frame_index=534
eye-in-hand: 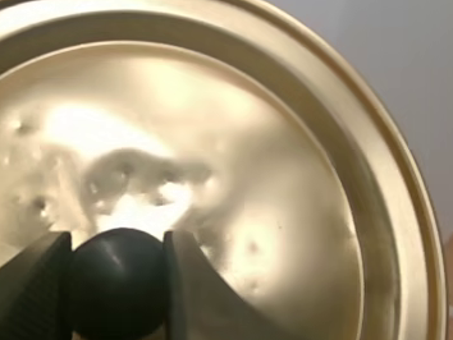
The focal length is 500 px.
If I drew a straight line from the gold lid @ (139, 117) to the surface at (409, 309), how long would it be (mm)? 89 mm
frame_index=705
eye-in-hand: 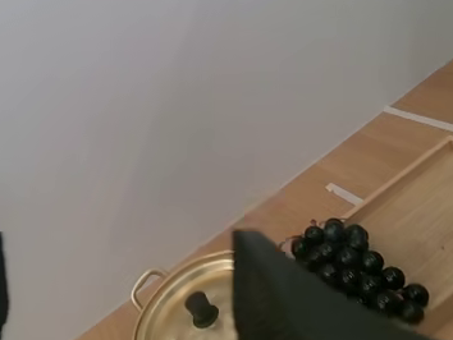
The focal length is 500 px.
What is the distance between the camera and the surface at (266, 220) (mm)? 696 mm
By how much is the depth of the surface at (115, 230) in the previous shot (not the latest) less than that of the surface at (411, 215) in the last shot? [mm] 458 mm
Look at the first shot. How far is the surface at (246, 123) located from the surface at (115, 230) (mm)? 50 mm
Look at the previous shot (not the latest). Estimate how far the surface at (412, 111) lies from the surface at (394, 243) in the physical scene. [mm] 499 mm
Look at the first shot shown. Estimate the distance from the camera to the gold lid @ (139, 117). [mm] 141 mm
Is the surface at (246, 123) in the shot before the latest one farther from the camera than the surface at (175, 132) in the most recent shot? no
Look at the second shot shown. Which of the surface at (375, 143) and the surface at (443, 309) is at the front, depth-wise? the surface at (443, 309)
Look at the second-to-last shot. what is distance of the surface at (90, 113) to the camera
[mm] 139 mm
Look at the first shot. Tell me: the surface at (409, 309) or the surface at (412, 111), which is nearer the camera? the surface at (409, 309)
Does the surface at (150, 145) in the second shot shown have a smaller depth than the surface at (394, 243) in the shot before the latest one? no
